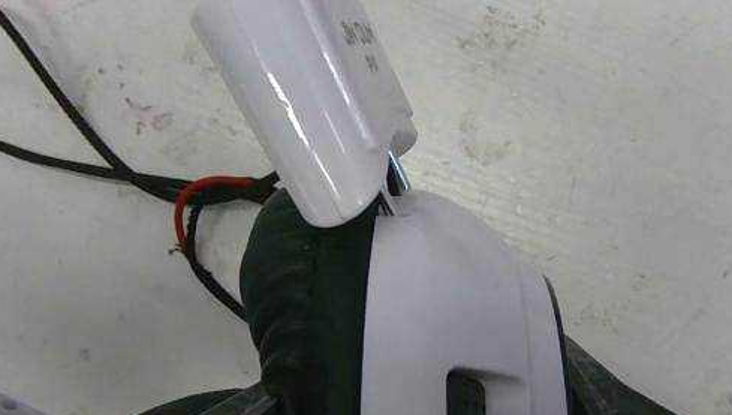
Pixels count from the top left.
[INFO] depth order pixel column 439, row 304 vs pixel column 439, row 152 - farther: Pixel column 439, row 152
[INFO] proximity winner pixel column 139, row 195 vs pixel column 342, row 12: Pixel column 342, row 12
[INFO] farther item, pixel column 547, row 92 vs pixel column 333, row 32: Pixel column 547, row 92
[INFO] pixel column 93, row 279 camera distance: 300 mm
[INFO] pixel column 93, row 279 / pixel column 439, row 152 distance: 161 mm
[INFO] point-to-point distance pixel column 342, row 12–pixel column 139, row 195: 227 mm
